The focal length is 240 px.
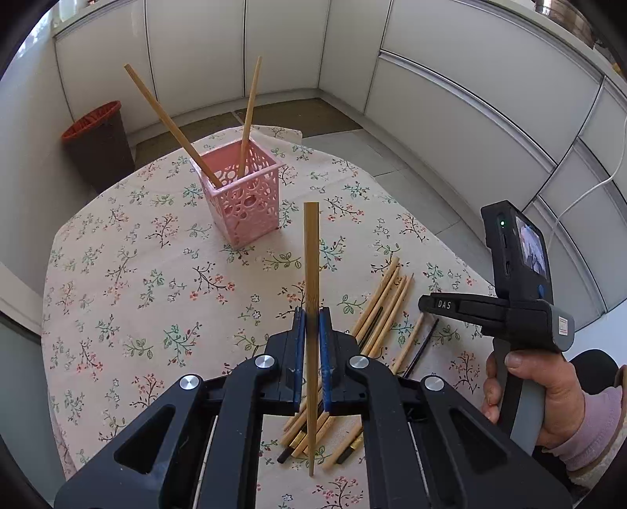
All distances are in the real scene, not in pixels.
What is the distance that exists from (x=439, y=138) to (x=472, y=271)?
55.8 centimetres

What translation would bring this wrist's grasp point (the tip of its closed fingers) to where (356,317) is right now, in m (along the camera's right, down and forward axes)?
(0.046, 0.032, 0.125)

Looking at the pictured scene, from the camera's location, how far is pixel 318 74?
1000mm

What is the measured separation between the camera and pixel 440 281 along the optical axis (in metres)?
0.291

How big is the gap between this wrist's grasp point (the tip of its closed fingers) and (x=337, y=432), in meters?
0.148

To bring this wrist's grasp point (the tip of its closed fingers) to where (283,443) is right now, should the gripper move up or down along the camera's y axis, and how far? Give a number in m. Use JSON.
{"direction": "down", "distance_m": 0.139}

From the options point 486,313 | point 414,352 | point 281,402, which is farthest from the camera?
point 414,352

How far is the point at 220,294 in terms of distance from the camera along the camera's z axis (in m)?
0.252

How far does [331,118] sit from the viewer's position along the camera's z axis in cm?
102.4

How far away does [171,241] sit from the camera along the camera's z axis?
281mm

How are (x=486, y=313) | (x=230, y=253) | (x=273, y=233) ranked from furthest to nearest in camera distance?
(x=273, y=233) > (x=230, y=253) > (x=486, y=313)

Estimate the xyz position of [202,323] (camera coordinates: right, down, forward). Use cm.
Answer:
(-11.9, 7.2, 23.2)

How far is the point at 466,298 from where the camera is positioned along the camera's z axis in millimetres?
152

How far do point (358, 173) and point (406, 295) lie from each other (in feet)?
0.724

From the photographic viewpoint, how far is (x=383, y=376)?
2.62 inches

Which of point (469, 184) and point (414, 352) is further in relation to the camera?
point (469, 184)

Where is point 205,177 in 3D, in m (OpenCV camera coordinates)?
(-0.106, -0.078, 0.213)

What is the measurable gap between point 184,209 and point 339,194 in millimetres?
231

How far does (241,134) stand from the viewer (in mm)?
402

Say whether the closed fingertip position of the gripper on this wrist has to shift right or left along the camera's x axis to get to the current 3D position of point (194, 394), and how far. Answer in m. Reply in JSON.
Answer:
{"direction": "left", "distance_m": 0.034}

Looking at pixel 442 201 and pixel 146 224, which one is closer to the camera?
pixel 146 224

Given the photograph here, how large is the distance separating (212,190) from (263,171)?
0.169 ft

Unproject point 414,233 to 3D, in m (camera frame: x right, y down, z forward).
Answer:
(0.145, -0.033, 0.328)

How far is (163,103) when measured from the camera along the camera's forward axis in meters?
0.737

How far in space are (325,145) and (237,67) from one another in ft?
1.818

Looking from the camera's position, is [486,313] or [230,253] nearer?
[486,313]

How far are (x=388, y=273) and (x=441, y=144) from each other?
63.9 centimetres
